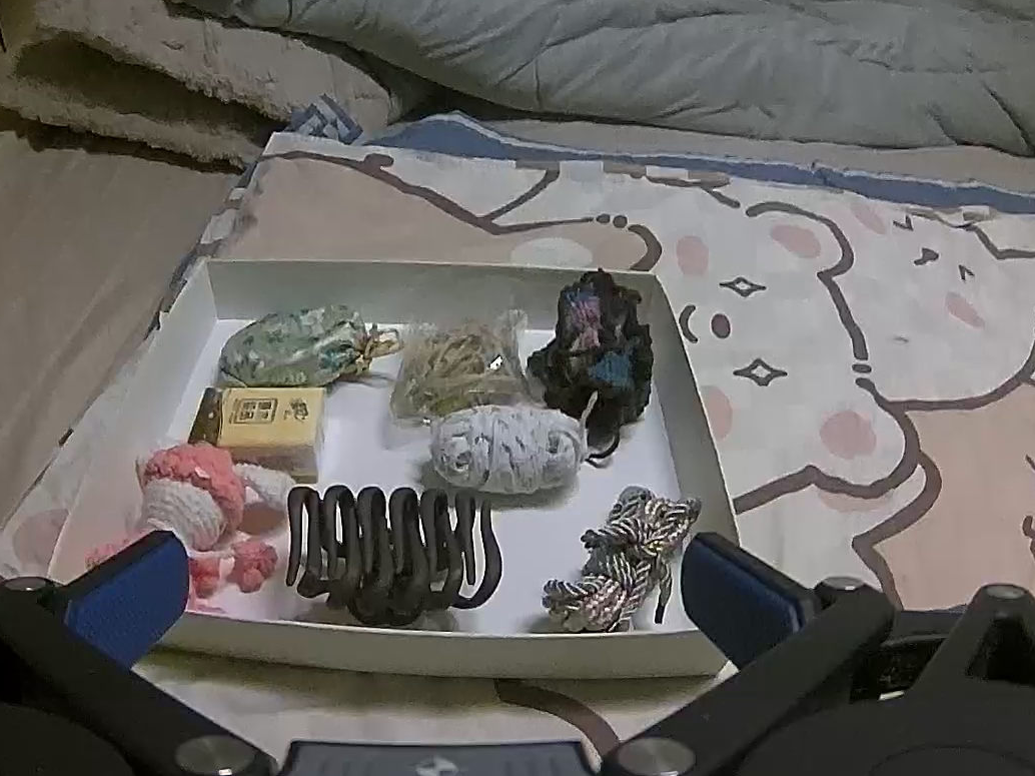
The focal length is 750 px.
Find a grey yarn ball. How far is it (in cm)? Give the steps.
Position in the image: (505, 451)
Edge pixels: (429, 453), (585, 449)
Span in the image = √((585 − 429)² + (453 − 449)²) = 156 px
Physical span ≈ 8.2 cm
Depth = focal length × physical span ÷ span in the image = 750 × 8.2 ÷ 156 = 39.4 cm
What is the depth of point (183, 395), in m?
0.463
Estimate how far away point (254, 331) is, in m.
0.467
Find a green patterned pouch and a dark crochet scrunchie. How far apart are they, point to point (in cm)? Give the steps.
Green patterned pouch: pixel (291, 347), depth ≈ 44.1 cm
Dark crochet scrunchie: pixel (596, 355), depth ≈ 42.1 cm
Offset across the image ≈ 17.7 cm
Depth offset = 44.1 − 42.1 = 2.0 cm
Straight-line distance = √(offset across the image² + depth offset²) = √(17.7² + 2.0²) = 17.8 cm
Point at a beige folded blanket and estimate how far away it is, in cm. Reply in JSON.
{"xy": [156, 85], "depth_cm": 72.5}
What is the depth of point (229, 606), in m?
0.343
